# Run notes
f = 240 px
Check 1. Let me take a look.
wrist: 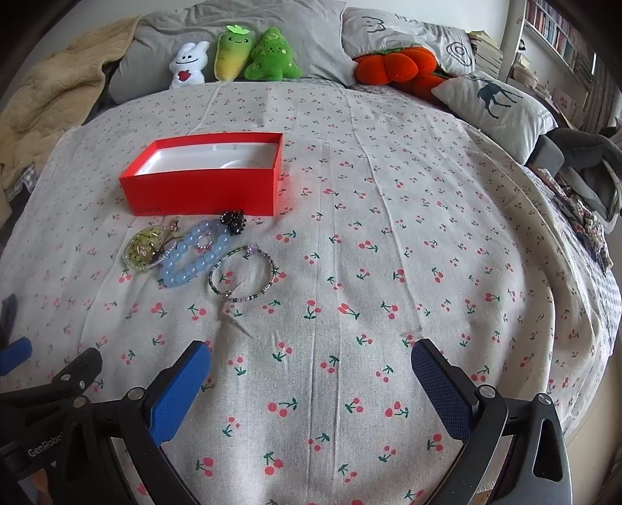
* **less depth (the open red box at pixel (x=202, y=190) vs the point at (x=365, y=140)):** open red box at pixel (x=202, y=190)
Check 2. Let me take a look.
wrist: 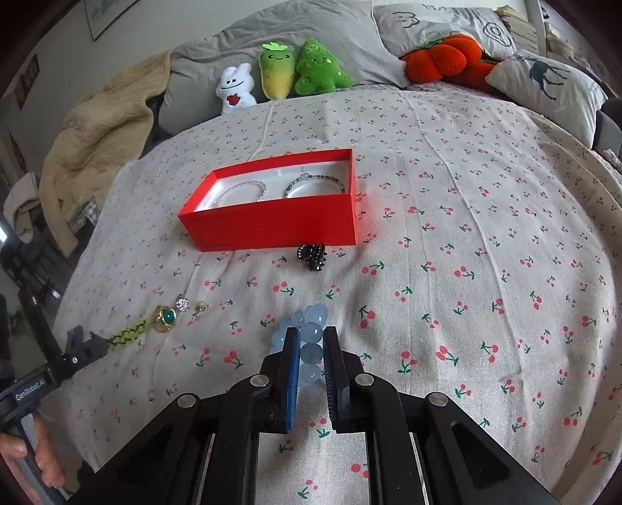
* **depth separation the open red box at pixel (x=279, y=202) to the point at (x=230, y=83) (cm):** 32
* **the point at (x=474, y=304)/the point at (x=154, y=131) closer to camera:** point at (x=474, y=304)
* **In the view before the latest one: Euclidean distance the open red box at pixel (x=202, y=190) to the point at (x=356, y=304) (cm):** 18
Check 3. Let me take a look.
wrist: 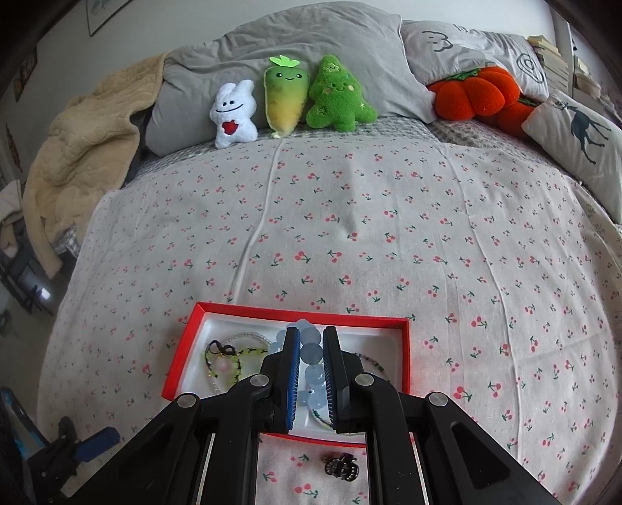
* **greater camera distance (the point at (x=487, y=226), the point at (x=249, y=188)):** point at (x=249, y=188)
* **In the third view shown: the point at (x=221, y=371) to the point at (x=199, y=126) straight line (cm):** 66
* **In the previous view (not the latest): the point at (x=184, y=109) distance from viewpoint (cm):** 61
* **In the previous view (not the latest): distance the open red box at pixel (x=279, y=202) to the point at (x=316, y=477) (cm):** 20
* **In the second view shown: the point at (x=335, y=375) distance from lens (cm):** 8
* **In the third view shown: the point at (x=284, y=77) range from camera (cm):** 41
